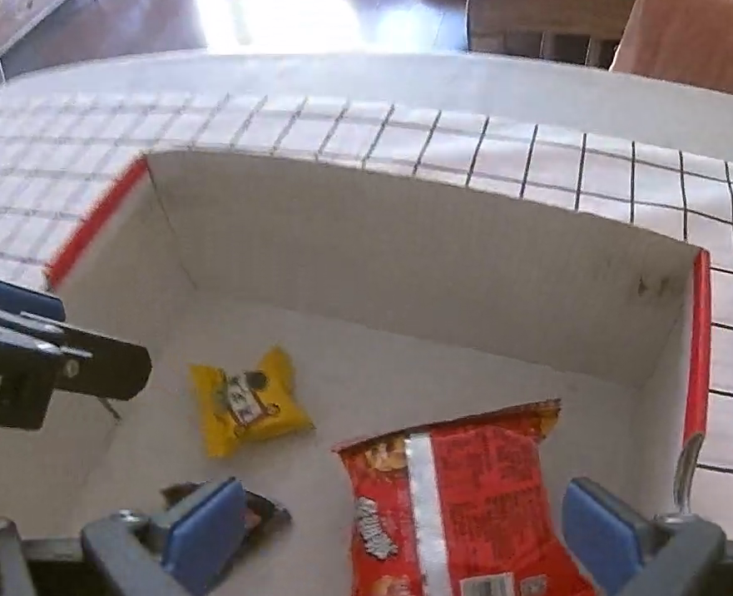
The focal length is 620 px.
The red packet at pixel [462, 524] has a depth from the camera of 22.6 cm.
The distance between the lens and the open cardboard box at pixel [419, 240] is 30.2 cm.
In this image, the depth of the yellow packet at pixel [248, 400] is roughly 30.7 cm.
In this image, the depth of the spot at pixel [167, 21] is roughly 259.1 cm.
